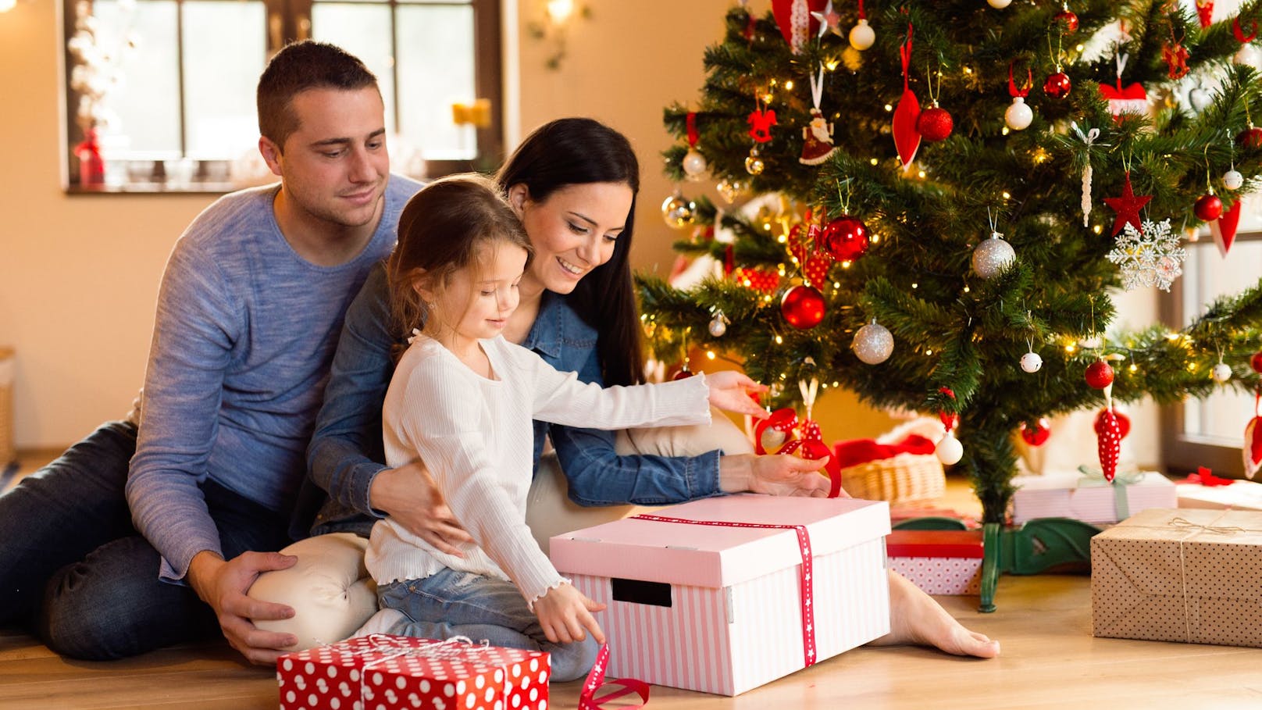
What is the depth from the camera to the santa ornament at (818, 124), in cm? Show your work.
Edge pixels: (821, 62), (809, 166)
Real size across the line of sight: about 13.9 cm
Apparent size = sqrt((821 - 809)^2 + (166 - 62)^2) = 105 px
Focal length: about 2790 px
Distance from the camera = focal length * real size / apparent size = 2790 * 13.9 / 105 = 369.3 cm
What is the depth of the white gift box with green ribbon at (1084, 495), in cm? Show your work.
Edge pixels: (1012, 498), (1177, 498)
Real size across the line of sight: about 23.4 cm
Apparent size = 1177 - 1012 = 165 px
Distance from the camera = focal length * real size / apparent size = 2790 * 23.4 / 165 = 395.7 cm
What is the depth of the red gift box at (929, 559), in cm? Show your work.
Edge pixels: (888, 562), (982, 562)
Real size across the line of sight: about 12.8 cm
Apparent size = 982 - 888 = 94 px
Distance from the camera = focal length * real size / apparent size = 2790 * 12.8 / 94 = 379.9 cm
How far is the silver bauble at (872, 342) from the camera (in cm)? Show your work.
Edge pixels: (857, 329), (888, 358)
Real size across the line of sight: about 5.4 cm
Apparent size = sqrt((888 - 857)^2 + (358 - 329)^2) = 42 px
Distance from the camera = focal length * real size / apparent size = 2790 * 5.4 / 42 = 358.7 cm
